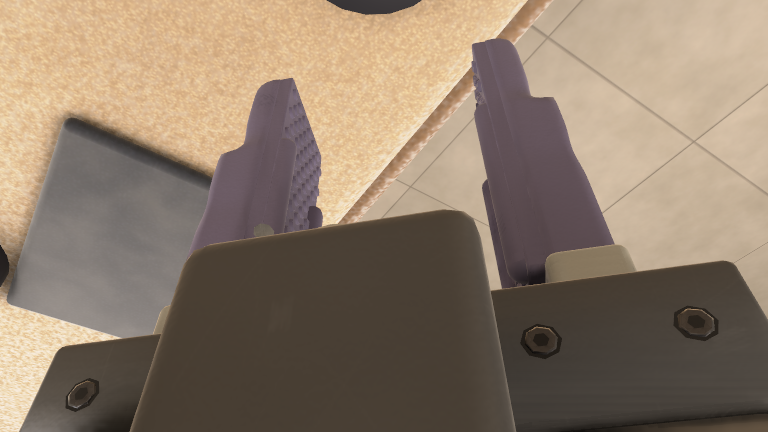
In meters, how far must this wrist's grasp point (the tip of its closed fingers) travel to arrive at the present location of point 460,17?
0.181

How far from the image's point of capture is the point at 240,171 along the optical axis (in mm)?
121

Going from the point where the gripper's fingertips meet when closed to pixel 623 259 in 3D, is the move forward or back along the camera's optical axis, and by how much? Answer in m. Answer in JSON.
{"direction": "back", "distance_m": 0.071}

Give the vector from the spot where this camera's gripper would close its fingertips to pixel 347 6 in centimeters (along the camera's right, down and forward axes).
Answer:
(-2.0, -7.1, 11.9)

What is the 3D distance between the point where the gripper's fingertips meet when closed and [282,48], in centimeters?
19.1

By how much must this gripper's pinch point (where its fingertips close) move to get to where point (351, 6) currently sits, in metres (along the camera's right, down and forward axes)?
(-0.018, -0.071, 0.119)

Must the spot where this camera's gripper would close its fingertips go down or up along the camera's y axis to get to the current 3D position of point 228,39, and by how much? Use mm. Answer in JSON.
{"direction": "up", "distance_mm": 69}

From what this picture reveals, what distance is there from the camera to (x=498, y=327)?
0.071 metres

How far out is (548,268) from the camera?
87 mm

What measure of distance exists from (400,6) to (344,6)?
1.08 inches

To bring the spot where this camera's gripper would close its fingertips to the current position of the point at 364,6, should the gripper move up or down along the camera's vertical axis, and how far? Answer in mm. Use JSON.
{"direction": "up", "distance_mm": 71}

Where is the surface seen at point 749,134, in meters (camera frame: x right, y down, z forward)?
(0.801, -0.179, 1.236)

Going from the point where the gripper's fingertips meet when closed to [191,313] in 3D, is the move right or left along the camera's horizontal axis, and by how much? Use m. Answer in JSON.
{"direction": "left", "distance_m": 0.020}

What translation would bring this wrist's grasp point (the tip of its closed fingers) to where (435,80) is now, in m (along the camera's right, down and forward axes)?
(0.029, -0.051, 0.186)

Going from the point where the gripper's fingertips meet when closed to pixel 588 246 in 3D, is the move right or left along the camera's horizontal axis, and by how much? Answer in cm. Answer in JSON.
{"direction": "right", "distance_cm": 3.0}

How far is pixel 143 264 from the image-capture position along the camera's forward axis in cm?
43.6

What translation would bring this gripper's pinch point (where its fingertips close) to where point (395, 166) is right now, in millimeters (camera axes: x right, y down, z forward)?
(7, -7, 270)

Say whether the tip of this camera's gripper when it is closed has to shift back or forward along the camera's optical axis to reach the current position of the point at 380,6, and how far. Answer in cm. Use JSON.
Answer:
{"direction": "forward", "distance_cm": 11.8}
